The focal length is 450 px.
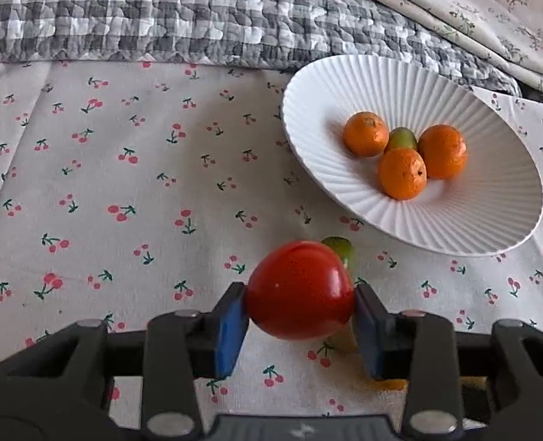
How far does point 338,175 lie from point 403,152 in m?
0.05

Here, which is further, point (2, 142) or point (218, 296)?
point (2, 142)

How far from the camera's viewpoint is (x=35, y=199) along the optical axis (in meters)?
0.26

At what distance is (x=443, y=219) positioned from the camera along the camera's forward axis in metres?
0.29

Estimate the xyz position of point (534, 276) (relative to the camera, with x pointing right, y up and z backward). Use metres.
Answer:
(0.203, -0.047, -0.303)

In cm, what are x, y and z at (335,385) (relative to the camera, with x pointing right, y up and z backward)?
(3.3, -8.9, -22.7)

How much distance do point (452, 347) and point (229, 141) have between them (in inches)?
10.46

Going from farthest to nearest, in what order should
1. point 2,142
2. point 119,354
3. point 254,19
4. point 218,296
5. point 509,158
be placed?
point 254,19 > point 509,158 > point 2,142 > point 218,296 > point 119,354

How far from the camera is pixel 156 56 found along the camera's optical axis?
0.35 m

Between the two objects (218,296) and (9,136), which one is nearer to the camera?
(218,296)

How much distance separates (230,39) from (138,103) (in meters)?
0.10

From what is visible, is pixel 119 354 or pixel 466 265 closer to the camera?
pixel 119 354

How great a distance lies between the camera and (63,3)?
0.33 metres

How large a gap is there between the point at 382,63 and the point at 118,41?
235mm

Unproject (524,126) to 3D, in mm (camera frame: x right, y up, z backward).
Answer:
(269, 97, -413)

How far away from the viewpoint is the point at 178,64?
365 millimetres

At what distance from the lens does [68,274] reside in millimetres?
238

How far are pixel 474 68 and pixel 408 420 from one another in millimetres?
456

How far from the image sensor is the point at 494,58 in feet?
1.42

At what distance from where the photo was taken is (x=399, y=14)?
1.391 ft

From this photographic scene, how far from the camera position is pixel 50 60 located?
33.8 cm

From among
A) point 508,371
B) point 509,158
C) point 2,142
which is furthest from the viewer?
point 509,158
